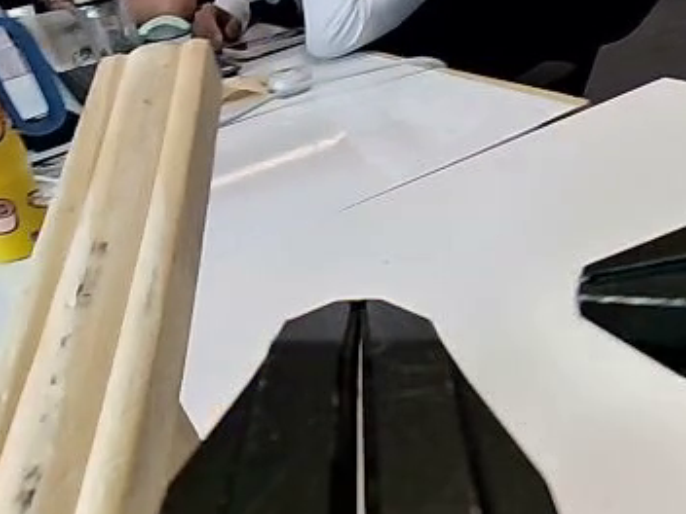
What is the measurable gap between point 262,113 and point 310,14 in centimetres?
21.1

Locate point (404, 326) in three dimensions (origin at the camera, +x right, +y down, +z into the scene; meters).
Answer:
(0.009, 0.010, 0.085)

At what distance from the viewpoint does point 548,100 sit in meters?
0.617

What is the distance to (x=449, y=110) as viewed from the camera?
0.645 metres

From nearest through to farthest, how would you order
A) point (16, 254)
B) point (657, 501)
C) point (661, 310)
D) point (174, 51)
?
point (661, 310) < point (174, 51) < point (657, 501) < point (16, 254)

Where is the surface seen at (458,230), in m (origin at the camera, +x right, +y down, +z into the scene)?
(0.086, -0.019, 0.434)

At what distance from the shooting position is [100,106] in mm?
164

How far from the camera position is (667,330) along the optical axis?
0.096 m

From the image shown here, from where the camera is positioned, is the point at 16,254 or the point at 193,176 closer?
the point at 193,176

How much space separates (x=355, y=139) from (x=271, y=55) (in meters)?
0.431

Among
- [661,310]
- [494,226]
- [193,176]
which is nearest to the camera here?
[661,310]

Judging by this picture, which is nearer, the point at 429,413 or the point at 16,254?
the point at 429,413

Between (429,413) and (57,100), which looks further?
(57,100)

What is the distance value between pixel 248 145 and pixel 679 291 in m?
0.608

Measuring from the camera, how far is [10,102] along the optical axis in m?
0.516

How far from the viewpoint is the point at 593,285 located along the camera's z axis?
0.339 feet

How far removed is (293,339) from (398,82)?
722mm

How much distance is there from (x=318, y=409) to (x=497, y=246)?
36.2 cm

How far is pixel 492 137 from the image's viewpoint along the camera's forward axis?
1.850ft

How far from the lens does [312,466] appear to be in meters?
0.060

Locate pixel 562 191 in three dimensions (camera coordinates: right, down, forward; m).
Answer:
(0.170, -0.050, 0.456)

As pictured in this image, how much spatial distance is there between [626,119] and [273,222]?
0.336m

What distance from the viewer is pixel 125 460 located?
9.5cm
